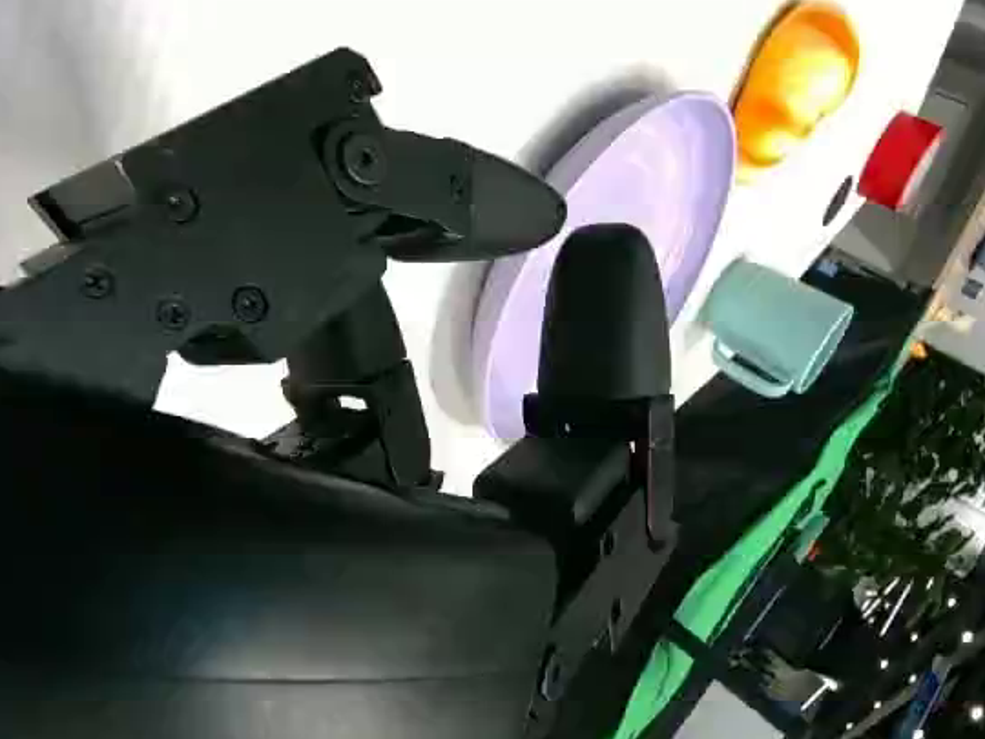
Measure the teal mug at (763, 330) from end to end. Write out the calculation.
Real size ≈ 11.2 cm
Edges: (705, 303), (829, 361)
Size in pixels = √((829 − 705)² + (361 − 303)²) = 137 px
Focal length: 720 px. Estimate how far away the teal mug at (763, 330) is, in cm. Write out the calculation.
Distance = focal length × real size / size in pixels = 720 × 11.2 / 137 = 58.9 cm
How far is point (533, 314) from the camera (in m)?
0.34
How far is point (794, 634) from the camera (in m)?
3.33
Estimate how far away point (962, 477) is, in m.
4.26
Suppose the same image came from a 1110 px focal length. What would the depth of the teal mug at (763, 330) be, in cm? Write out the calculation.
Distance = focal length × real size / size in pixels = 1110 × 11.2 / 137 = 90.7 cm
